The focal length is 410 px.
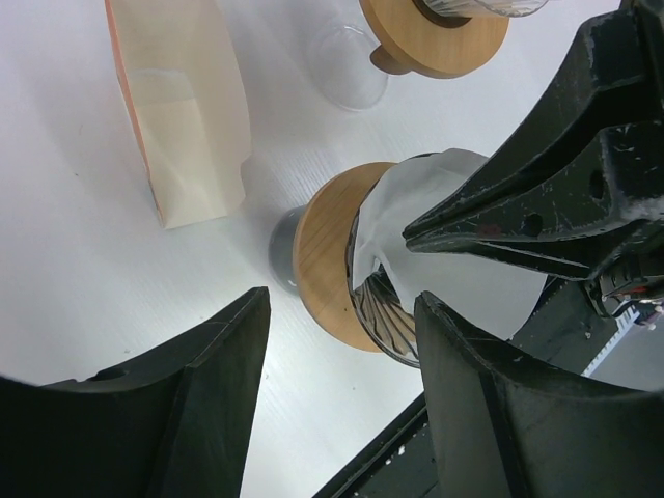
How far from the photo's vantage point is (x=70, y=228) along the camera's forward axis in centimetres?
30.7

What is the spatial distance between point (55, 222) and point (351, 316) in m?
0.24

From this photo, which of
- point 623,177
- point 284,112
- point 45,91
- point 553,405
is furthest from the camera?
point 284,112

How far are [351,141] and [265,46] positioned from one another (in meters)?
0.12

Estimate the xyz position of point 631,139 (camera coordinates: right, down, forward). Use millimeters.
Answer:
(64, -24, 88)

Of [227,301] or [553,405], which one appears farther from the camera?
[227,301]

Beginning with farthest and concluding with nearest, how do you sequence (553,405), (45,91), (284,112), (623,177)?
(284,112), (45,91), (623,177), (553,405)

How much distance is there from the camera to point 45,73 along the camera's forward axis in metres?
0.30

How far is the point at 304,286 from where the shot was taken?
233mm

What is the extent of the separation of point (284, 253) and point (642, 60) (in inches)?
12.17

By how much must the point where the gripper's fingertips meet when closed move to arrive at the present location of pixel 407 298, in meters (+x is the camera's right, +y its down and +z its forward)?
(0.032, 0.004, 0.040)

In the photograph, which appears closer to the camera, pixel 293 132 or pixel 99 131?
pixel 99 131

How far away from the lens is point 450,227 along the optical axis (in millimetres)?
164

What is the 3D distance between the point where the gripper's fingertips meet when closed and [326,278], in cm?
8.9

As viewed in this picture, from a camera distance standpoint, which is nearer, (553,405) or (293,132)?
(553,405)

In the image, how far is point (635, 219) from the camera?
0.287 feet

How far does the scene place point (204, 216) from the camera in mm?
345

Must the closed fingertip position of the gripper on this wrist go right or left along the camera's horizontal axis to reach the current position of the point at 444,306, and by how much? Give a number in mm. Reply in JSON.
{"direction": "right", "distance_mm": 32}

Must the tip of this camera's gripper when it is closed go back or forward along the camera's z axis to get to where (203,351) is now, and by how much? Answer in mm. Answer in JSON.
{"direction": "back", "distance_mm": 60}

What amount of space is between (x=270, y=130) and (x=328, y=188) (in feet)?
0.52

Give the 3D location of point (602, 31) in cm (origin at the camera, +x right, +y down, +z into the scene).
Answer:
(6.3, -5.2, 9.5)

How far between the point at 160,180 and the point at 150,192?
0.01m

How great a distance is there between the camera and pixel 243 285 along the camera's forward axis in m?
0.36

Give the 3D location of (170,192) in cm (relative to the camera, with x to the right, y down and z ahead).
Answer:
(-13.8, -4.7, 33.4)

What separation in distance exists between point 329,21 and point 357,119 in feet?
0.32

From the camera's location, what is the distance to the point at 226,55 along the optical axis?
0.24 m

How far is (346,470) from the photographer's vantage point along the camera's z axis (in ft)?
1.32
